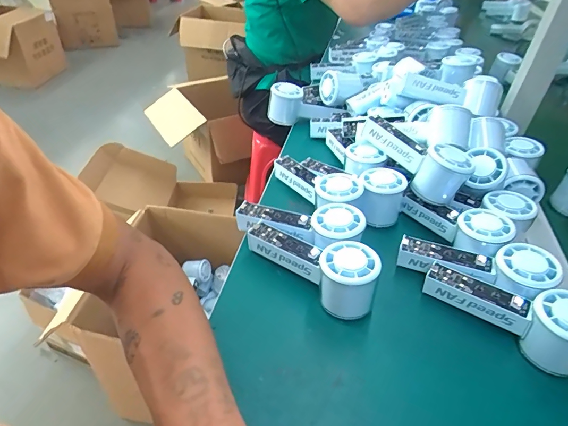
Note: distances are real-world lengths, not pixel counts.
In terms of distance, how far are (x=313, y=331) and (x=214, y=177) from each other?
1387mm

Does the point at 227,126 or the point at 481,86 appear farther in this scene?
the point at 227,126

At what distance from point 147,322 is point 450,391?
27.3cm

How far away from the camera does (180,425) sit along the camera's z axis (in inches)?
9.74

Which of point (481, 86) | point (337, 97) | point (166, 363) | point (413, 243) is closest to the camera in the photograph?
point (166, 363)

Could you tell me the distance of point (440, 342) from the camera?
371 mm

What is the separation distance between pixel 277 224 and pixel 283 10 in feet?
2.551

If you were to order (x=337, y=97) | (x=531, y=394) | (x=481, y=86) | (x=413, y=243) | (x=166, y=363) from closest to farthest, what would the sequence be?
(x=166, y=363), (x=531, y=394), (x=413, y=243), (x=481, y=86), (x=337, y=97)

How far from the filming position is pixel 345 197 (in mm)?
441

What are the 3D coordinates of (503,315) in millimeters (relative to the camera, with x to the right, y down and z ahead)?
(209, 98, 357)

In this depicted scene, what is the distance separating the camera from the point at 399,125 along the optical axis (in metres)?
0.534

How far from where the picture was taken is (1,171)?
241 millimetres

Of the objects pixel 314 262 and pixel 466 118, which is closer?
pixel 314 262

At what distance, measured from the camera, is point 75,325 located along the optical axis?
699mm

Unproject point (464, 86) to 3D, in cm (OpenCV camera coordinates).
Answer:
(27.3, -19.2, 57.0)

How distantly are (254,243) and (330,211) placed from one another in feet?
0.307

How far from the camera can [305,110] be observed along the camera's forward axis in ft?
2.258

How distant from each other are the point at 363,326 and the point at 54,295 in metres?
0.924

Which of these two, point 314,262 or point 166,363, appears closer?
point 166,363

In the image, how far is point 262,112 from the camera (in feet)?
3.800

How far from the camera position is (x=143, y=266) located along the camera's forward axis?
0.352 m

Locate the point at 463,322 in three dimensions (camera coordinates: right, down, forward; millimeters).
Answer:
(184, 112, 385)

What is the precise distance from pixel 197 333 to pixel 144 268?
84mm
